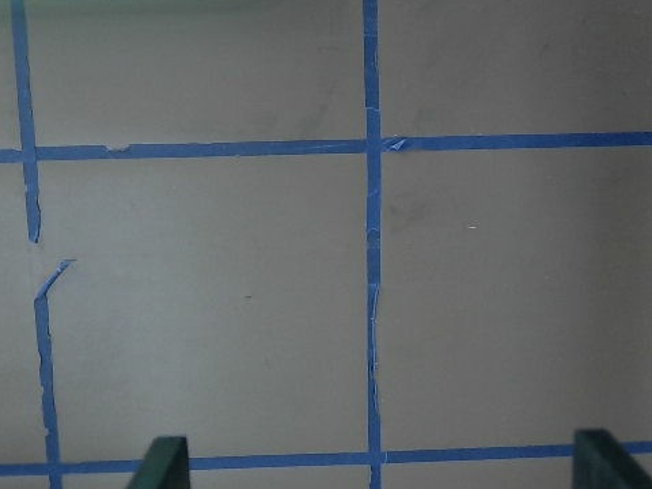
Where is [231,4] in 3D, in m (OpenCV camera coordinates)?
(-0.066, -0.166, 0.432)

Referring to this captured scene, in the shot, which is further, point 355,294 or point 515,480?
point 515,480

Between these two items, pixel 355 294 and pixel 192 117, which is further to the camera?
pixel 355 294

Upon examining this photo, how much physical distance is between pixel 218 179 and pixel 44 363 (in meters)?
0.193

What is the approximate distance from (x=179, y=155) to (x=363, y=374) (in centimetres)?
21.5

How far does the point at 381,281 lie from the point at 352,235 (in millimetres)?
42

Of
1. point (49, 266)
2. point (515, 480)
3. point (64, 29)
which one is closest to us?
point (64, 29)

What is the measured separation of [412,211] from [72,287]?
0.843 ft

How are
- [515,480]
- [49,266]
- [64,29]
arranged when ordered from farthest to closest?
[515,480] > [49,266] > [64,29]

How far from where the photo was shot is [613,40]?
0.444 meters

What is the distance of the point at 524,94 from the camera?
450mm

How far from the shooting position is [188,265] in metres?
0.468

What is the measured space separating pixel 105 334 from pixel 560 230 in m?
0.350

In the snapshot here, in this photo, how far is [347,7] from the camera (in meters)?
0.435

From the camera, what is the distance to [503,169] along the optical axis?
46.1 cm

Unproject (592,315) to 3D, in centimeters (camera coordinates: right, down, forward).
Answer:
(20.5, 5.5, 48.5)

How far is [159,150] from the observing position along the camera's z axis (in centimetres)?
45.1

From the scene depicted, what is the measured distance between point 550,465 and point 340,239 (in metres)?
0.250

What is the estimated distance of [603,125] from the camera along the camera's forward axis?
45.6 cm

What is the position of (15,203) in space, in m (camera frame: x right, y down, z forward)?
(-0.224, -0.030, 0.454)

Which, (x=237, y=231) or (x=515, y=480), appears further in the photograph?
(x=515, y=480)

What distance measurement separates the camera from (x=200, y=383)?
487 mm

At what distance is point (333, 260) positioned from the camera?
1.544ft
